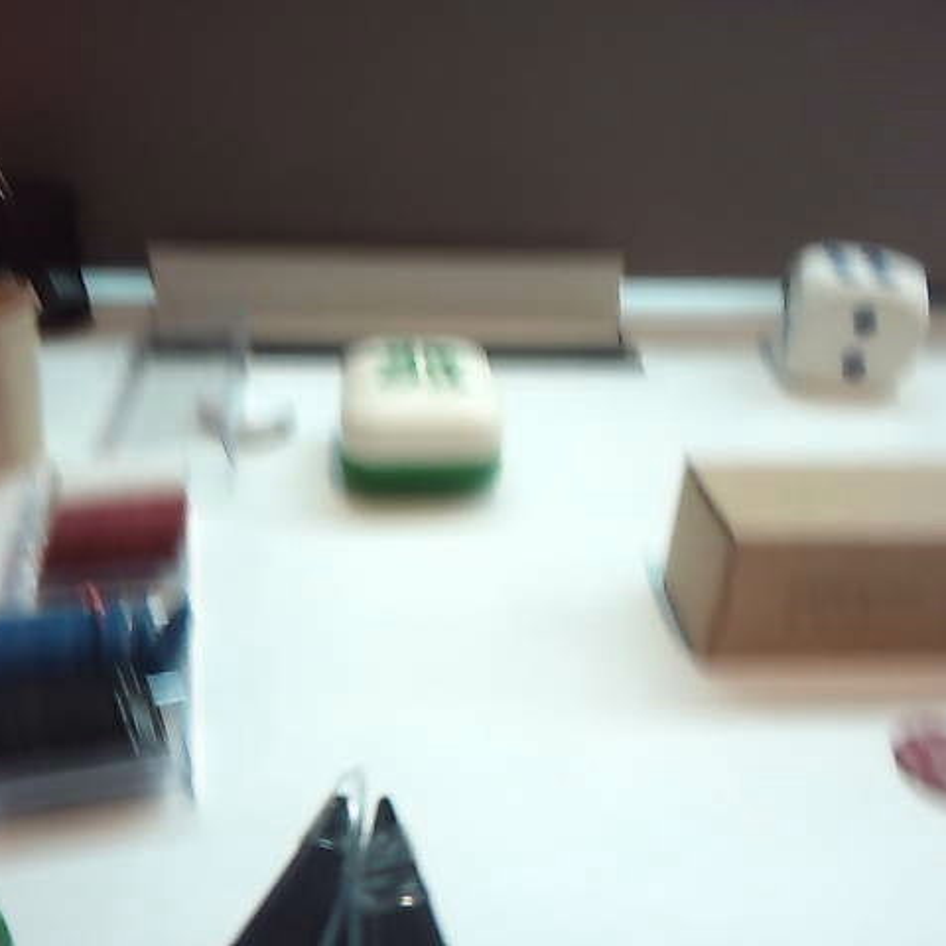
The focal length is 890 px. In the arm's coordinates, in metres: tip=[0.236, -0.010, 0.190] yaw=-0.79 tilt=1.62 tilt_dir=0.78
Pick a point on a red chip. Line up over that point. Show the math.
Red chip: at (937, 753)
Going straight down, the gripper lands: below the image
Error right in the image ≈ 0.190 m
Error up in the image ≈ 0.188 m
Image right, in the arm's axes = (cos(yaw), sin(yaw)) = (cos(-0.79), sin(-0.79)) = (0.704, -0.710)
Image up, in the arm's axes = (-sin(yaw), cos(yaw)) = (0.710, 0.704)
Move = error right · image right + error up · image up = 0.190 · (0.704, -0.710) + 0.188 · (0.710, 0.704) = (0.267, -0.003) m
Target = tip + move = (0.236, -0.010) + (0.267, -0.003) = (0.503, -0.013) m
Length of the move = √(0.267² + (-0.003)²) = 0.267 m
Lined up before moving (within 0.02 m)? 0.267 ≥ 0.02, so no
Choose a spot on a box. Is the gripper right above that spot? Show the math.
Box: at (793, 560)
Going straight down, the gripper lands: below the image
Error right in the image ≈ 0.142 m
Error up in the image ≈ 0.230 m
Image right, in the arm's axes = (cos(yaw), sin(yaw)) = (cos(-0.79), sin(-0.79)) = (0.704, -0.710)
Image up, in the arm's axes = (-sin(yaw), cos(yaw)) = (0.710, 0.704)
Move = error right · image right + error up · image up = 0.142 · (0.704, -0.710) + 0.230 · (0.710, 0.704) = (0.263, 0.061) m
Target = tip + move = (0.236, -0.010) + (0.263, 0.061) = (0.499, 0.051) m
Length of the move = √(0.263² + 0.061²) = 0.270 m
Lined up (within 0.02 m)? 0.270 ≥ 0.02, so no
